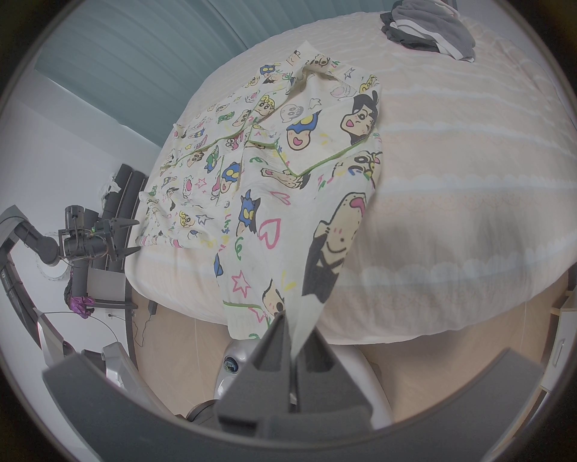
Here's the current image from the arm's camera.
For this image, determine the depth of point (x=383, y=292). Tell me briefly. Point (x=383, y=292) appears at a camera distance of 10.6 cm.
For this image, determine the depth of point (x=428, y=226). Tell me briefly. Point (x=428, y=226) appears at a camera distance of 10.0 cm.
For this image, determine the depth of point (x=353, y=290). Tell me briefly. Point (x=353, y=290) appears at a camera distance of 11.6 cm.
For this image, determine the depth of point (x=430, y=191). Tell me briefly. Point (x=430, y=191) appears at a camera distance of 10.4 cm.
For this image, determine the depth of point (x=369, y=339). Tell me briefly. Point (x=369, y=339) appears at a camera distance of 11.3 cm.
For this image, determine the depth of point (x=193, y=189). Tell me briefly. Point (x=193, y=189) appears at a camera distance of 23.6 cm.
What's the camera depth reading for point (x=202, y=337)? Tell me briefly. The distance from the camera to point (x=202, y=337) is 71.7 cm.
